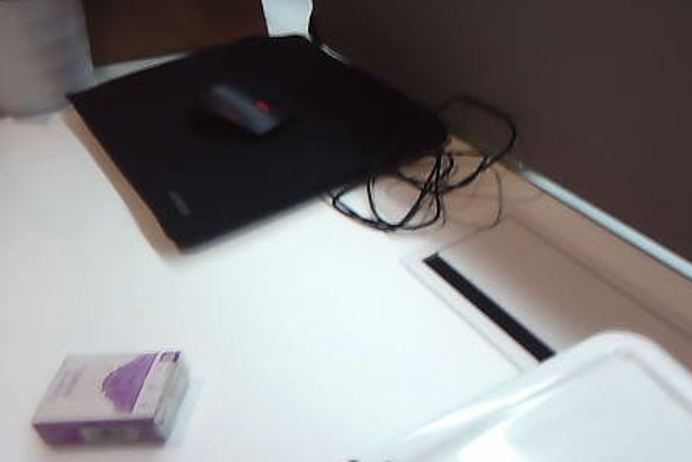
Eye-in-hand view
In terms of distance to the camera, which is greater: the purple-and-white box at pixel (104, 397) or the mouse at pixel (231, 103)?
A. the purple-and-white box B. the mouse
B.
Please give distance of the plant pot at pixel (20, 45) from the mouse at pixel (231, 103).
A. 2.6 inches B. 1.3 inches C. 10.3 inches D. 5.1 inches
C.
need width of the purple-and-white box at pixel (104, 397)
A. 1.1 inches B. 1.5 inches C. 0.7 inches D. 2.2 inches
D.
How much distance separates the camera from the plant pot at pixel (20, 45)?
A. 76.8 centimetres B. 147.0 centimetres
A.
